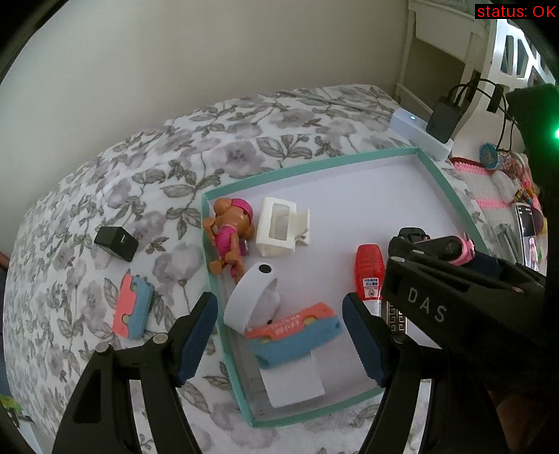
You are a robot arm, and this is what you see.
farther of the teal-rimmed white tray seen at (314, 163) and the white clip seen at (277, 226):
The teal-rimmed white tray.
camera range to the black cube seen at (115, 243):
19.4 centimetres.
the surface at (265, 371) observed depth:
13.8 centimetres.
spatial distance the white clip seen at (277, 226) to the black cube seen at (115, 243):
18.6 centimetres.
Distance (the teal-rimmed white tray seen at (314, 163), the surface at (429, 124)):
21.3 centimetres.
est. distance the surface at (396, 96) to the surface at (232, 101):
42.7 centimetres.
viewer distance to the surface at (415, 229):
18.0 centimetres.
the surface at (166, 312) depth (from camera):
19.1 centimetres.
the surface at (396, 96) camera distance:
41.8 centimetres.
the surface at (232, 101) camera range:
36.1 centimetres.
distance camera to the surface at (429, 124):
23.3 centimetres.
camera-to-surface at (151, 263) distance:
21.8 centimetres.
